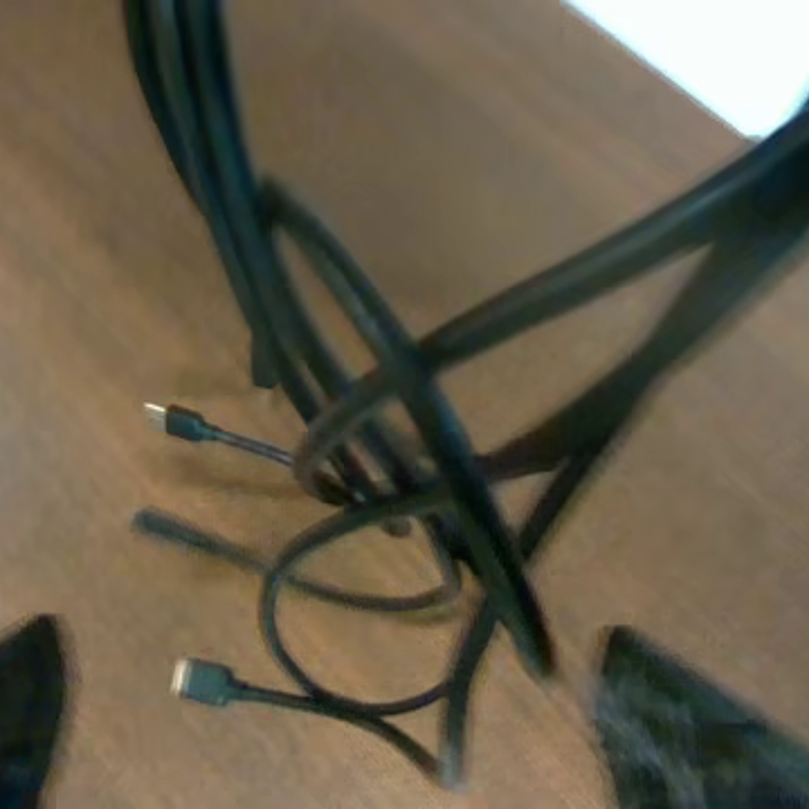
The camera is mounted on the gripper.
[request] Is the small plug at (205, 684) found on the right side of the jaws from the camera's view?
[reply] No.
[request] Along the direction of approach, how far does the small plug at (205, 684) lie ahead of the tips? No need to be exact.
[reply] 19 cm.
